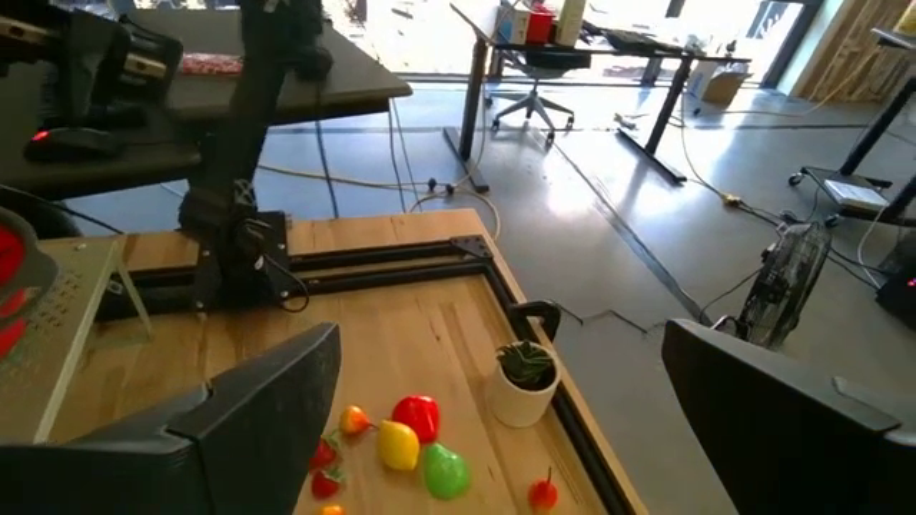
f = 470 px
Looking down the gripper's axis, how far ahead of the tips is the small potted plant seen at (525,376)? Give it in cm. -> 35.5
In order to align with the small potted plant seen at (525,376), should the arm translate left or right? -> right
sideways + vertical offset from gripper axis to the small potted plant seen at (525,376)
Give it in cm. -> right 5.7, down 25.9
